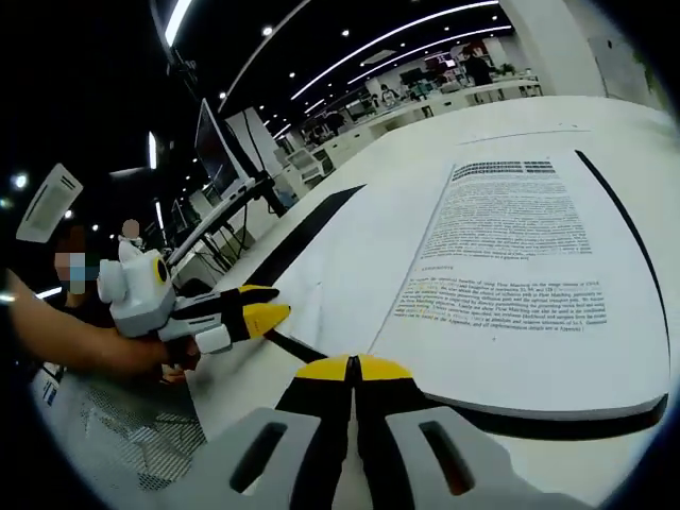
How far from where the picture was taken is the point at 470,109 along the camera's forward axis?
2.057 ft

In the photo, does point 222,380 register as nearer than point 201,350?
No

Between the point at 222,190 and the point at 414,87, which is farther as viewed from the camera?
the point at 414,87

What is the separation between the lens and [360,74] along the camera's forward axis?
4.559 m

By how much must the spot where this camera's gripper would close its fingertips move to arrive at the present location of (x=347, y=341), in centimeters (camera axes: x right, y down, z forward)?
(-0.5, -0.9, 1.3)

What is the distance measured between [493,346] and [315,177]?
3.351m

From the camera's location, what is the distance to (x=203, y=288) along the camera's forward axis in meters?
1.236

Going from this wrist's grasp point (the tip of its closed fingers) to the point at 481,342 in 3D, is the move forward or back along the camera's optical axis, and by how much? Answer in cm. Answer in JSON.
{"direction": "back", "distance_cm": 3.6}

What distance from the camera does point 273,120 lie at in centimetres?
474.1

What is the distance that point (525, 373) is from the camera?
0.065 m

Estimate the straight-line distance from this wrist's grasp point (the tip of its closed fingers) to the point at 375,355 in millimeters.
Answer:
15

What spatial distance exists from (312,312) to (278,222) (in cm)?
42.6

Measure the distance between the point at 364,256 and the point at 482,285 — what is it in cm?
11.5

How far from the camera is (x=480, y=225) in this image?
0.498 feet

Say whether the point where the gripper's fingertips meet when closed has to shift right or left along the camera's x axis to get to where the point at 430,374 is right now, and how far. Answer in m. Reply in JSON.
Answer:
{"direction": "right", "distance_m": 0.035}

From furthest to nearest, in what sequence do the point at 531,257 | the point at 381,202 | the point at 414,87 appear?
1. the point at 414,87
2. the point at 381,202
3. the point at 531,257

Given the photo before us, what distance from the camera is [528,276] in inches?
3.84

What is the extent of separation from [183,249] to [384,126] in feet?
9.192

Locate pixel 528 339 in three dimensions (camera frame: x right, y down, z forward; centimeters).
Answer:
(8.4, 3.7, 7.5)

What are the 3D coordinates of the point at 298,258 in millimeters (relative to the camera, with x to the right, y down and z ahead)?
(-69, -2, 298)

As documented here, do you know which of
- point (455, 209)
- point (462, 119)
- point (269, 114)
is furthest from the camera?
point (269, 114)

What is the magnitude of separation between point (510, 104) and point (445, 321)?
2.786 ft

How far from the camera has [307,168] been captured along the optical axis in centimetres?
313.1

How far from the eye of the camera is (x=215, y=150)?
0.445 m

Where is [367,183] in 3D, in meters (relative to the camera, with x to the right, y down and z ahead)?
(0.035, -0.151, 0.421)

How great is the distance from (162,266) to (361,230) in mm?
225

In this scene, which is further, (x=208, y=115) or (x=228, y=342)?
(x=208, y=115)
